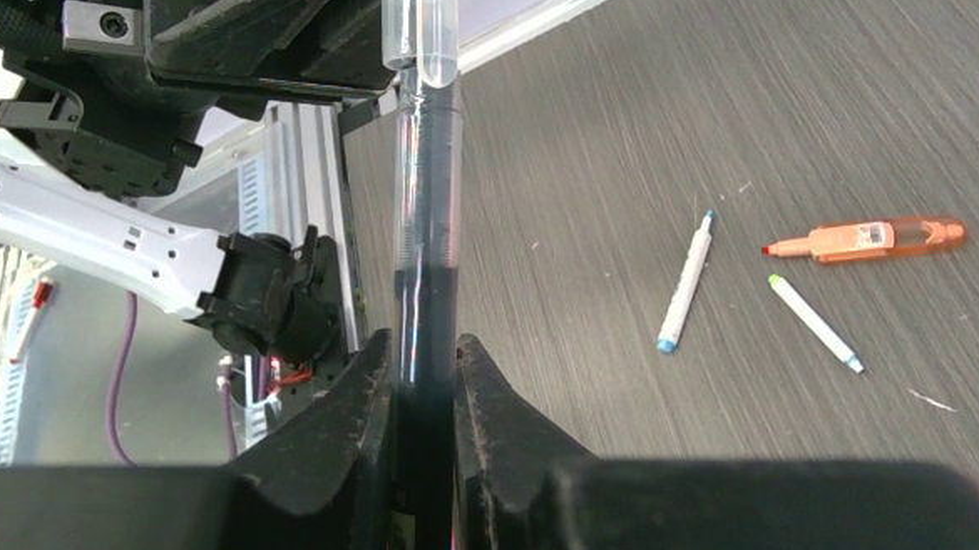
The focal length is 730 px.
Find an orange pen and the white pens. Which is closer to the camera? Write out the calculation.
Orange pen: pixel (866, 239), depth ≈ 46.6 cm
White pens: pixel (688, 285), depth ≈ 52.0 cm
Compare the depths: 46.6 < 52.0
Answer: orange pen
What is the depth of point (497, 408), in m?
0.100
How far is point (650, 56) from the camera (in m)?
0.628
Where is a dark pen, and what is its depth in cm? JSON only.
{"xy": [425, 233], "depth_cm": 10.4}
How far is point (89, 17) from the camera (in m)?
0.158
